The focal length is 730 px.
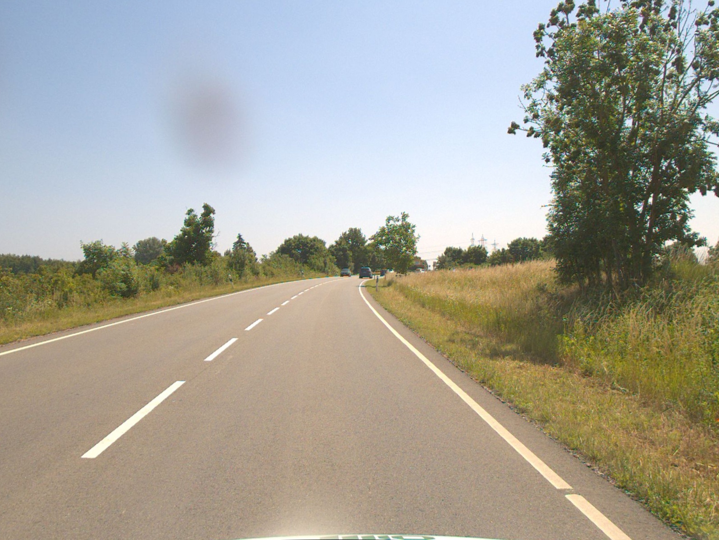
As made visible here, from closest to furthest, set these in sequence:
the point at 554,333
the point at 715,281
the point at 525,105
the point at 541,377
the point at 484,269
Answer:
the point at 541,377
the point at 715,281
the point at 554,333
the point at 525,105
the point at 484,269

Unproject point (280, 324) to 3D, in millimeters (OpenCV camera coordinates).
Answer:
(-2101, 1373, 19145)

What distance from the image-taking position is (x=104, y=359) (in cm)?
1150

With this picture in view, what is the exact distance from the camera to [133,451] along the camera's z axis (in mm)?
5935

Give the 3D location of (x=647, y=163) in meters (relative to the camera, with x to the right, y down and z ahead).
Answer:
(6.61, -2.33, 16.83)

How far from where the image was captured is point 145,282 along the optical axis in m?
35.8

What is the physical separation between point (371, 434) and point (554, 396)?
3.07m

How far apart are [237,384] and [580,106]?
11.4 metres

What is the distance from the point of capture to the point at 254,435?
258 inches

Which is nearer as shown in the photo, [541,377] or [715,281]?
[541,377]

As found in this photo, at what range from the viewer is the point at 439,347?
14.5m

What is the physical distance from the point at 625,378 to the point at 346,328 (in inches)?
349

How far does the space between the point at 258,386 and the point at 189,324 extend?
9.85 m

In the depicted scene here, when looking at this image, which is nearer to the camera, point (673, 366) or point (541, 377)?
point (673, 366)

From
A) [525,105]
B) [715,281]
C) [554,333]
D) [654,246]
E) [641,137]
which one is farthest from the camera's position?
[525,105]

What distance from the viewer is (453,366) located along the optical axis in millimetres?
11415

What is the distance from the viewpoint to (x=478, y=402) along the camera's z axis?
836cm

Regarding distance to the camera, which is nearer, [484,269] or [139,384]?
[139,384]

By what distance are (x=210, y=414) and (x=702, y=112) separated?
14925 mm

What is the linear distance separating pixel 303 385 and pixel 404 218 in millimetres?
54540

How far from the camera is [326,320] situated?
21.0 meters

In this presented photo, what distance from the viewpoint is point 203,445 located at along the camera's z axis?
625 centimetres

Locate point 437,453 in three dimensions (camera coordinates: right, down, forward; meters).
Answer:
(0.64, 1.45, 6.07)
